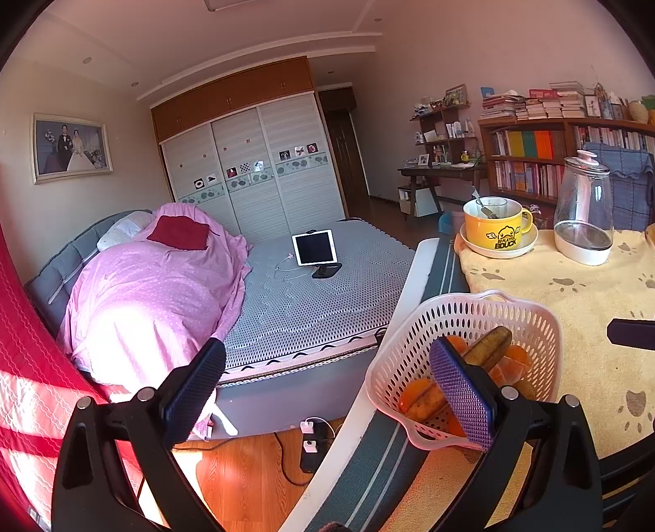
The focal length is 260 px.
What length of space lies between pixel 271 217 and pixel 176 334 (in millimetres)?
2898

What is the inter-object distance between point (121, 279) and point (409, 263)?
1.367 m

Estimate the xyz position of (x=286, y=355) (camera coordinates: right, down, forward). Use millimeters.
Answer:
(-141, 305, 832)

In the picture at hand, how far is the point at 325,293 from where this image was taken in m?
1.163

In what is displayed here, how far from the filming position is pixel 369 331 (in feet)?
2.781

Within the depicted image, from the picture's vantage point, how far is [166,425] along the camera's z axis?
0.059 meters

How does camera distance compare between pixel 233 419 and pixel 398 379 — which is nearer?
pixel 398 379

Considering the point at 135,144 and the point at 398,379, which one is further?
the point at 135,144

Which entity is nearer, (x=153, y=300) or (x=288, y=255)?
(x=153, y=300)

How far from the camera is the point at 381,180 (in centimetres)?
449.4

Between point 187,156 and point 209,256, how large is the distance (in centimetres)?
254.3

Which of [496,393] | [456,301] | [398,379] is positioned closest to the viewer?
[496,393]

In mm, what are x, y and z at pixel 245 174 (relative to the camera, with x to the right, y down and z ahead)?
(-1131, -1275, 3265)

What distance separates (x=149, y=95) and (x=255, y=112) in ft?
5.394

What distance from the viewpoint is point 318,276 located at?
1341 millimetres

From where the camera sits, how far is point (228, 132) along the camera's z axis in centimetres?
301.9

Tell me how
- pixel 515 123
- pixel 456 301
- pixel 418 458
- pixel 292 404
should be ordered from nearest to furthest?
pixel 418 458, pixel 456 301, pixel 292 404, pixel 515 123

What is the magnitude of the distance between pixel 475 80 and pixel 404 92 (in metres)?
1.392

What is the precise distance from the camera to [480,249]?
0.420 metres

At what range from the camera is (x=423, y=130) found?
2432 millimetres

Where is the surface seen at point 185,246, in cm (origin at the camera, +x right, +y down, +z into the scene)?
(-92.1, -12.6, 147.2)

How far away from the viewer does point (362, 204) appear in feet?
15.880

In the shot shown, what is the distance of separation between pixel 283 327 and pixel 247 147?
3.006 meters
